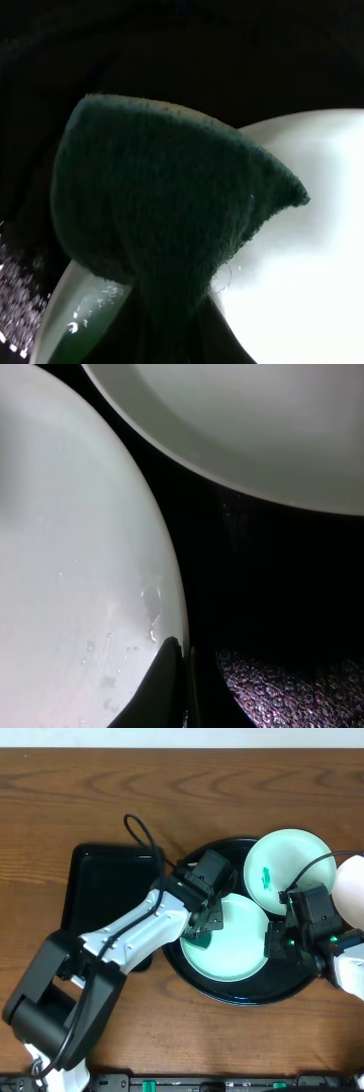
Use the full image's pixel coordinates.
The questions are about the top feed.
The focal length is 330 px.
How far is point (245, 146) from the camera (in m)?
0.074
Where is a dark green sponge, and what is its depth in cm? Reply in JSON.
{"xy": [156, 202], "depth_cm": 7.2}
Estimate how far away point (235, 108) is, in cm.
10.5
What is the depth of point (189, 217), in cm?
7.2
